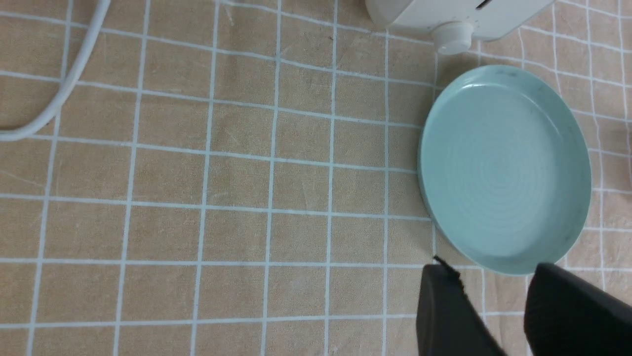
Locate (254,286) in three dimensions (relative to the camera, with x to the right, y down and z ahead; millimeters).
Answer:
(-48, 75, 329)

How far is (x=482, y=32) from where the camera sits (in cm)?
37.0

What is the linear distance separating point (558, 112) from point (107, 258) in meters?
0.417

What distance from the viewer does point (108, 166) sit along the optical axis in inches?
11.82

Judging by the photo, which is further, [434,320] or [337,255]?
[337,255]

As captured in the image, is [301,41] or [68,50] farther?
[301,41]

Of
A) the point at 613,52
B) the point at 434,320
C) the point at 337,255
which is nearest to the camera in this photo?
the point at 434,320

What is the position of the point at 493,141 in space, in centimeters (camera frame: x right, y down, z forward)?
(16.5, -4.0, 42.3)

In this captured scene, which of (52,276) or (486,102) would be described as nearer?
(52,276)

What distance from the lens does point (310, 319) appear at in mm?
342

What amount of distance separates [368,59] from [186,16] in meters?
0.153

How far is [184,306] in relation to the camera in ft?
1.011

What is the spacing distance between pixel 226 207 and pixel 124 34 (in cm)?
14.0

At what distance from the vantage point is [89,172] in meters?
0.295

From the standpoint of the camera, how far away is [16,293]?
0.272m

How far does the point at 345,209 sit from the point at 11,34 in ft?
0.857

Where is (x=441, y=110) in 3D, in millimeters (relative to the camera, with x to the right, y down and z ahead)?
(110, -66, 404)

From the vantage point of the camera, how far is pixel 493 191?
416 mm

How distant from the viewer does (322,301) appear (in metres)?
0.347

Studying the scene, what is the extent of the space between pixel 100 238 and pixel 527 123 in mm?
385

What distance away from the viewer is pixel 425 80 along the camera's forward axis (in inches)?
16.07

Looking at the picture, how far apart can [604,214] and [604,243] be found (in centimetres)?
3.0

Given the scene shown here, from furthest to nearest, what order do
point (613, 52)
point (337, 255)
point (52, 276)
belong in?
point (613, 52), point (337, 255), point (52, 276)
